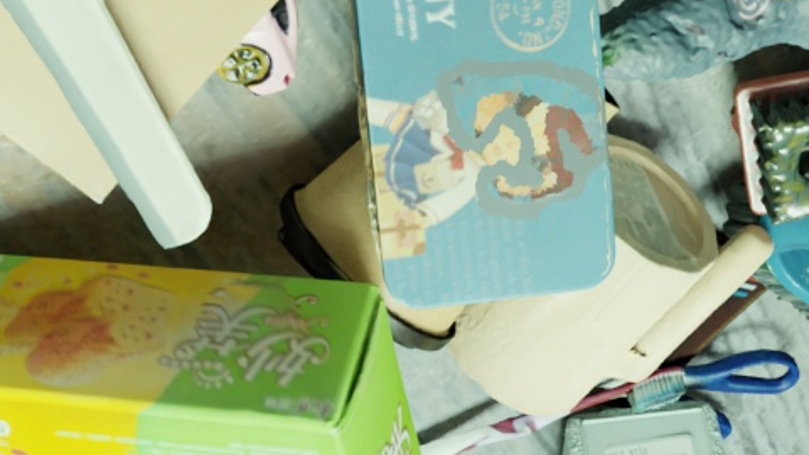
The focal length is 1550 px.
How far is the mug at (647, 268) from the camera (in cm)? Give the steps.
Edges: (687, 184), (500, 404)
Real span ~ 13.0 cm
Span in pixels = sqrt((687 - 500)**2 + (404 - 184)**2) = 289 px
Distance from the camera = focal length * real span / span in pixels = 1550 * 13.0 / 289 = 69.7 cm
